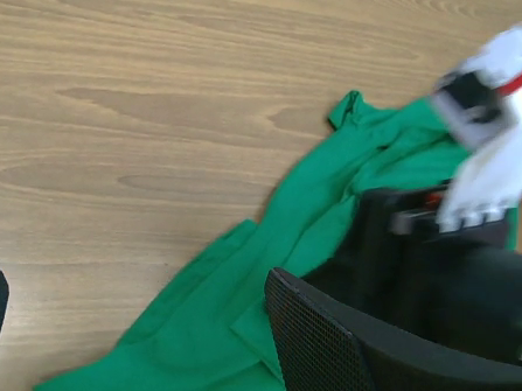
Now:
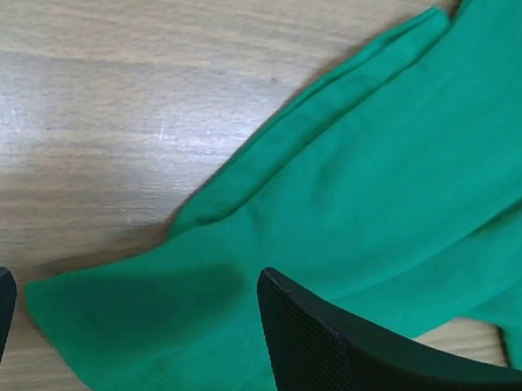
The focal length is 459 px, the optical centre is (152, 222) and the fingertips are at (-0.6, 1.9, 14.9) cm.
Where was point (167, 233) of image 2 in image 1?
[113, 353]
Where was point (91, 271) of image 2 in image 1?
[69, 375]
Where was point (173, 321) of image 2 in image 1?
out of view
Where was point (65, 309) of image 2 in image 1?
out of view
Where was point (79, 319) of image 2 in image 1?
out of view
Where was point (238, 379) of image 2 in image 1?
out of view
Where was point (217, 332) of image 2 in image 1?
out of view
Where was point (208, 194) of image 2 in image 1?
[135, 328]
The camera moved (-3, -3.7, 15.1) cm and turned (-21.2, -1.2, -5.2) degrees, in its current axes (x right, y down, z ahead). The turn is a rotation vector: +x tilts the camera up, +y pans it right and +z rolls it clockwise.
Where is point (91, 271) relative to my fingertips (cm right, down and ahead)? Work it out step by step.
Same point in image 1: (69, 375)
Lens distortion: small
With the camera's turn undone = (69, 375) rotated by (21.2, 1.2, 5.2) degrees = (77, 193)
Shift in y = 193 - 271 = -78 px
Pixels from centre = 193 - 222 = -29 px
Depth = (focal length * move down - pixels from centre * move ahead) / shift = (459 * (-3.7) - (-29) * 15.1) / (-78) = (-1698.3 - (-437.9)) / (-78) = -1260.4 / (-78) = 16.2 cm
Right of the camera = (x - centre x) * depth / focal length = (91 - 152) * 16.2 / 459 = -2.2 cm
Down from the camera = (y - centre y) * depth / focal length = (271 - 222) * 16.2 / 459 = 1.7 cm
From the fingertips = (right, down, depth) - fingertips = (-2.2, 1.7, 16.2) - (-0.6, 1.9, 14.9) = (-1.6, -0.2, 1.3) cm
If I closed now, would that point be between the fingertips? maybe
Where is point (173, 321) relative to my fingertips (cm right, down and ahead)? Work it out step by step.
Same point in image 1: out of view, so can't triangulate
Depth by eye ≈ 17.7 cm
Right of the camera = (x - centre x) * depth / focal length = (173 - 152) * 17.7 / 459 = 0.8 cm
Down from the camera = (y - centre y) * depth / focal length = (321 - 222) * 17.7 / 459 = 3.8 cm
From the fingertips = (right, down, depth) - fingertips = (0.8, 3.8, 17.7) - (-0.6, 1.9, 14.9) = (1.4, 1.9, 2.8) cm
If I closed now, would that point be between the fingertips? no
